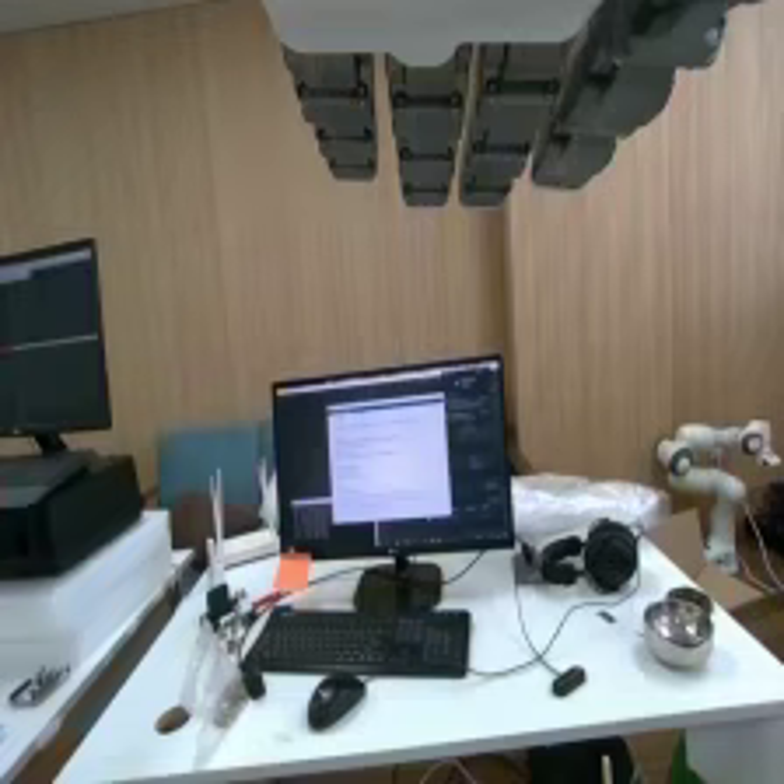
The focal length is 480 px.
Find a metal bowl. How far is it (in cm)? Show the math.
Pixel: (677, 628)
Opposite edges: (645, 633), (708, 633)
Apparent size = 708 - 645 = 63 px
Actual size: about 10.3 cm
Depth = focal length * actual size / apparent size = 480 * 10.3 / 63 = 78.5 cm
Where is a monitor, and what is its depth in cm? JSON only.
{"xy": [390, 460], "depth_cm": 110.6}
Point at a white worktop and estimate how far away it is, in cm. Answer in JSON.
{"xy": [509, 708], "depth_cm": 78.4}
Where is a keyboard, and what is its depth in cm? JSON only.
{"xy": [358, 645], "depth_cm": 94.9}
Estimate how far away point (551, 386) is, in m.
2.616
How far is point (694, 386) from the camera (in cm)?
276.6
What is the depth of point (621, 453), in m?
2.639
